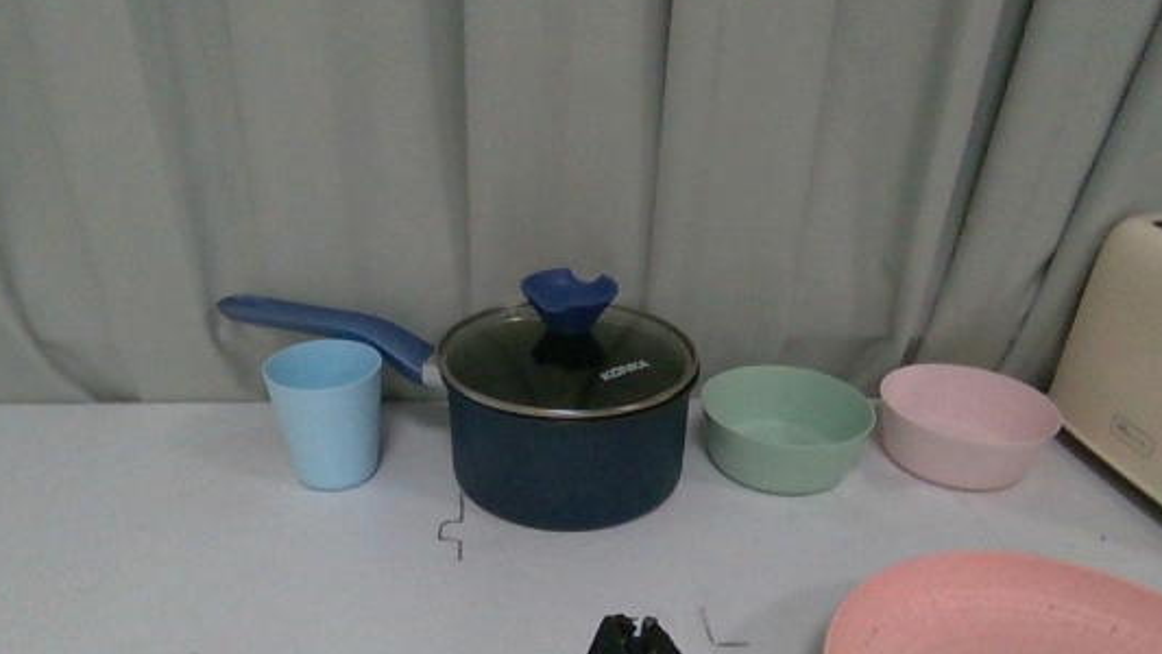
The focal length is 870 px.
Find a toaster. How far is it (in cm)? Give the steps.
Pixel: (1141, 384)
Opposite edges: (1140, 216), (1140, 491)
Span in the image = 491 - 216 = 275 px
Real span ≈ 18.9 cm
Depth = focal length × real span / span in the image = 870 × 18.9 / 275 = 59.8 cm
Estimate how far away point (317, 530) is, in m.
0.563
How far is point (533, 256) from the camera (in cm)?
62.1
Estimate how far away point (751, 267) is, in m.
0.631
